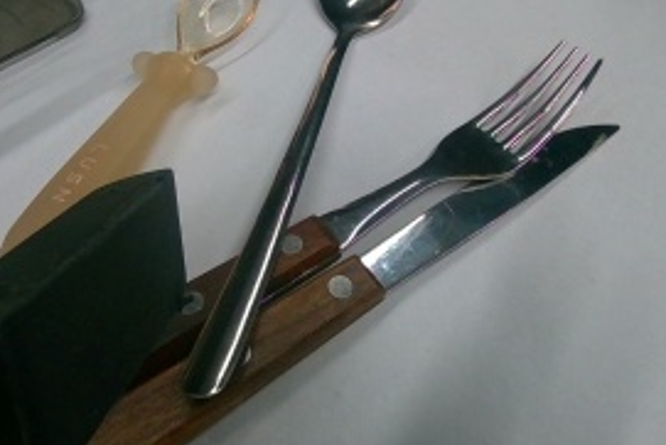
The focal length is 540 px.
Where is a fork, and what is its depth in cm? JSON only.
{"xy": [480, 153], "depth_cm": 16.8}
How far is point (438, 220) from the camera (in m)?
0.150
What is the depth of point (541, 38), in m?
0.216
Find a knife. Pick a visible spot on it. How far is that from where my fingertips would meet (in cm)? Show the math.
Where the fingertips would meet: at (433, 187), depth ≈ 11.4 cm
Knife: at (156, 416), depth ≈ 10.3 cm
Forward = object depth − fingertip depth = 10.3 − 11.4 = -1.1 cm
Right of the fingertips ≈ -5.5 cm
Down from the fingertips ≈ 4.4 cm
Straight-line distance = √(forward² + right² + down²) = √((-1.1)² + (-5.5)² + 4.4²) = 7.1 cm
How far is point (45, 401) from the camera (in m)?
0.056
